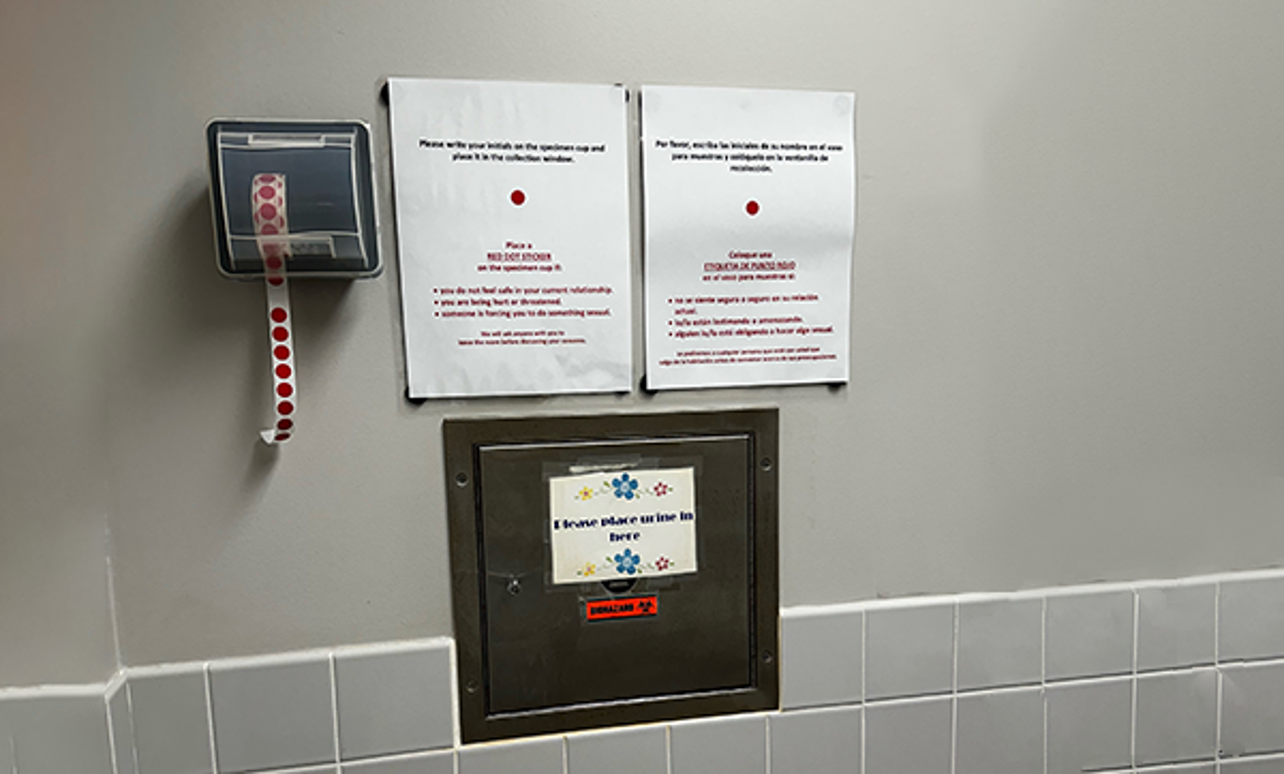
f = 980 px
1. How long would the red dot sticker roll be if I held it up to a ruler? Tell me briefly.
close to 24 centimeters
2. Could you estimate how far the red dot sticker roll is from the camera? Tell me briefly.
Roughly 90 centimeters.
